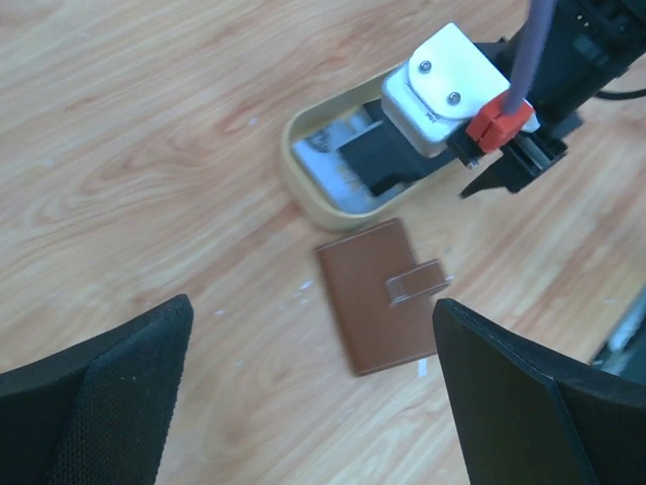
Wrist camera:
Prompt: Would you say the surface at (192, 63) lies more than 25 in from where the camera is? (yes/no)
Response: no

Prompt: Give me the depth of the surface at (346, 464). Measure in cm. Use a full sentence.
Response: The surface at (346, 464) appears at a camera distance of 31.1 cm.

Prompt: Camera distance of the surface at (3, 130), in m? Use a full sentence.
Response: The surface at (3, 130) is at a depth of 0.328 m.

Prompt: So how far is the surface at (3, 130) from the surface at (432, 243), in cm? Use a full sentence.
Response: Taking depth into account, the surface at (3, 130) and the surface at (432, 243) are 35.9 cm apart.

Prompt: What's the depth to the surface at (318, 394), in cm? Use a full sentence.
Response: The depth of the surface at (318, 394) is 32.2 cm.

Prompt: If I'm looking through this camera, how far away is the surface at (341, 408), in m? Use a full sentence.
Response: Along the camera's viewing axis, the surface at (341, 408) is 0.323 m out.

